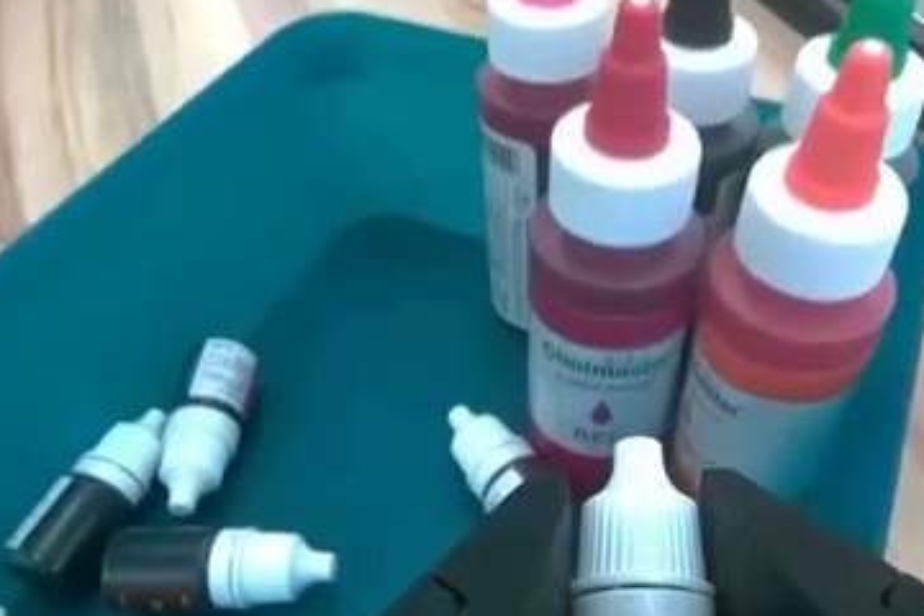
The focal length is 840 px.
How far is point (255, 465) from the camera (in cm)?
21.7
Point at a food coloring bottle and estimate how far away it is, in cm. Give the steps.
Location: (799, 278)
Opposite edges: (711, 251), (893, 285)
Apparent size = √((893 − 711)² + (285 − 251)²) = 185 px
Physical size ≈ 3.2 cm
Depth = focal length × physical size / apparent size = 840 × 3.2 / 185 = 14.5 cm
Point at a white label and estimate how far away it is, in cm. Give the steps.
Location: (599, 388)
Opposite edges: (529, 383), (672, 397)
Apparent size = √((672 − 529)² + (397 − 383)²) = 144 px
Physical size ≈ 3.2 cm
Depth = focal length × physical size / apparent size = 840 × 3.2 / 144 = 18.7 cm
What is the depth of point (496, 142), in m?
0.201
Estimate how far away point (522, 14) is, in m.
0.183
